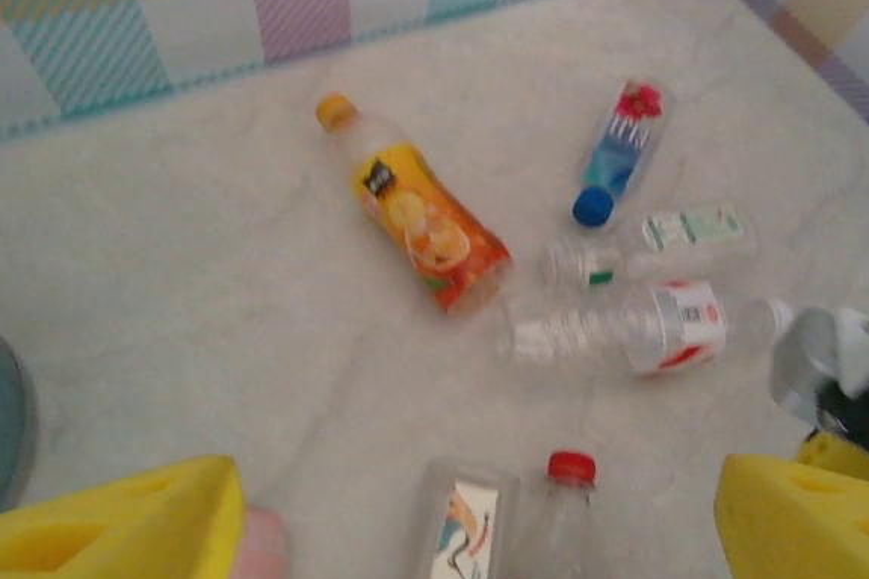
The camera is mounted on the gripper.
the red-capped plastic bottle located at (559, 576) horizontal offset from tool tip ... right: 4.7 cm
the red cap located at (565, 464) horizontal offset from tool tip ... right: 5.6 cm
end effector approach distance the red-capped plastic bottle located at (559, 576) ... 15.1 cm
